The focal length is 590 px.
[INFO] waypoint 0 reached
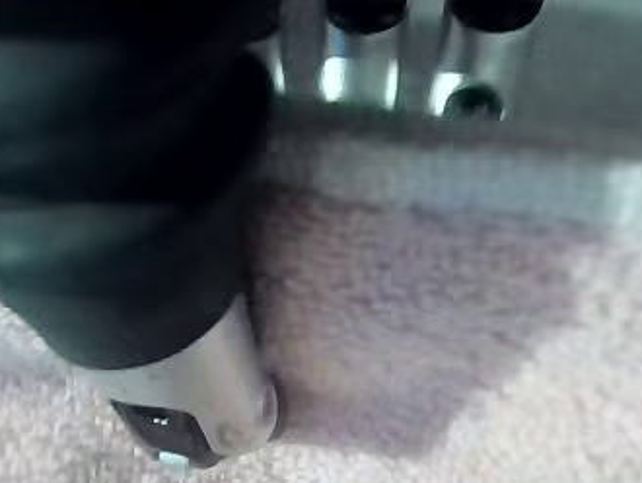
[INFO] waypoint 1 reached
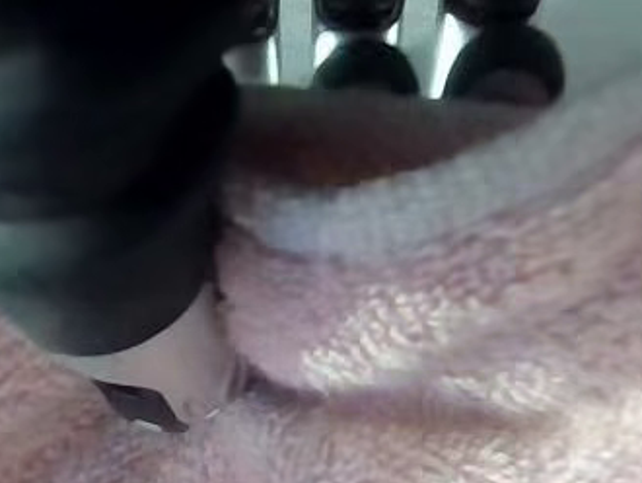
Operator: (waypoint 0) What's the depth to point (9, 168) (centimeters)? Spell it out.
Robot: six centimetres
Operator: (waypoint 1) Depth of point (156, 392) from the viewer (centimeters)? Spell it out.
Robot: nine centimetres
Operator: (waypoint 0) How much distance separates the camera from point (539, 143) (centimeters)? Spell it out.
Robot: ten centimetres
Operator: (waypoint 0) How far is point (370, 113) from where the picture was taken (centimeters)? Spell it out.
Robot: ten centimetres
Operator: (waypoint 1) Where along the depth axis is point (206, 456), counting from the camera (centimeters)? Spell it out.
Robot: ten centimetres
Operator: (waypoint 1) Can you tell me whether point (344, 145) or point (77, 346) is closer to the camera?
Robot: point (77, 346)
